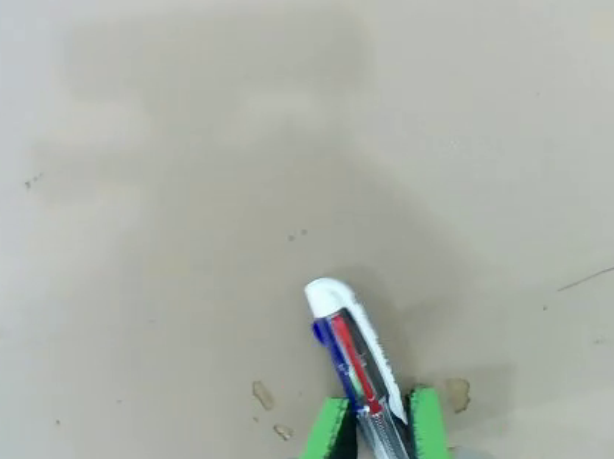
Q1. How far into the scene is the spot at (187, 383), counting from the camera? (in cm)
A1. 15.0 centimeters

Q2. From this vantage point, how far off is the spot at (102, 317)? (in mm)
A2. 146 millimeters

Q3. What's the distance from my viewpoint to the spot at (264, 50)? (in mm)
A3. 129 millimeters

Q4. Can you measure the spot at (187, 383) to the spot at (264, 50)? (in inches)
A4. 3.7 inches

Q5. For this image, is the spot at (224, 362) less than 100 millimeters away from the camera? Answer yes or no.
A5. No

